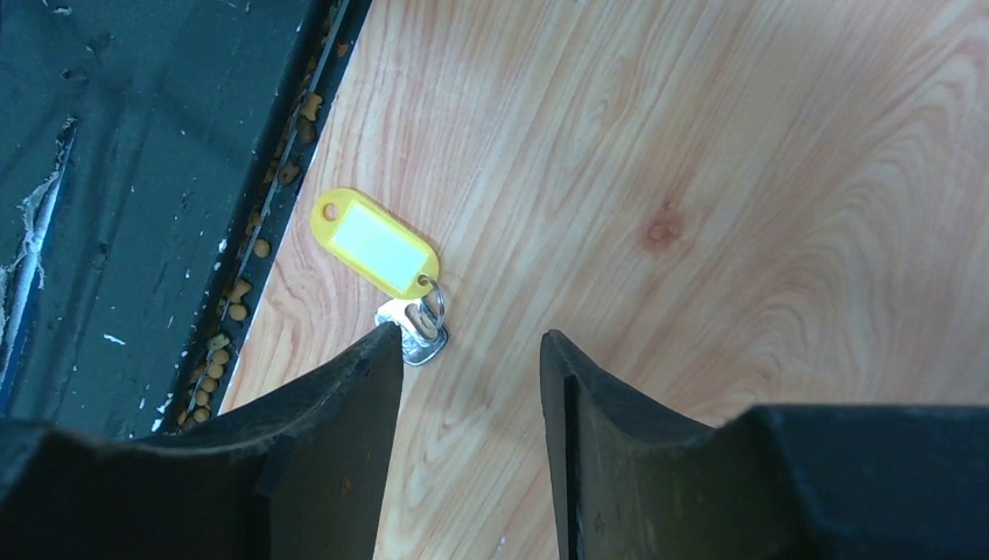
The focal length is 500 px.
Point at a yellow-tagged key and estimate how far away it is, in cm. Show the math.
Position in the image: (369, 239)
Endpoints: (318, 201), (432, 288)
Size in pixels = √((432 - 318)² + (288 - 201)²) = 143 px
Actual size ≈ 4.9 cm
Depth = focal length · actual size / size in pixels = 500 · 4.9 / 143 = 17.1 cm
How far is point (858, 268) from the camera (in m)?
0.156
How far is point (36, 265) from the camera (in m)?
0.182
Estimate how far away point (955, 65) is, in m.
0.143
